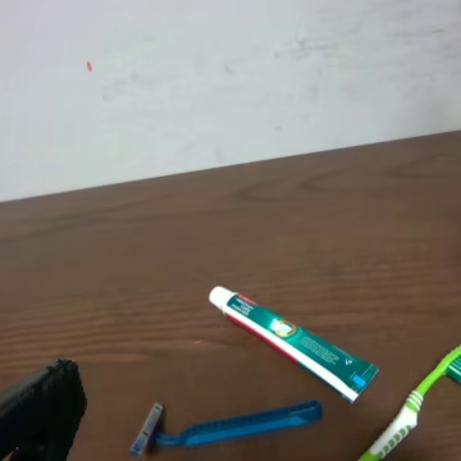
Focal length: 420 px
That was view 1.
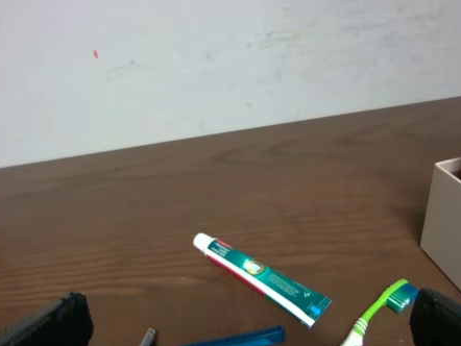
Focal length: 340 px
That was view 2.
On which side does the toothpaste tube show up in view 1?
right
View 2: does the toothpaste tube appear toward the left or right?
right
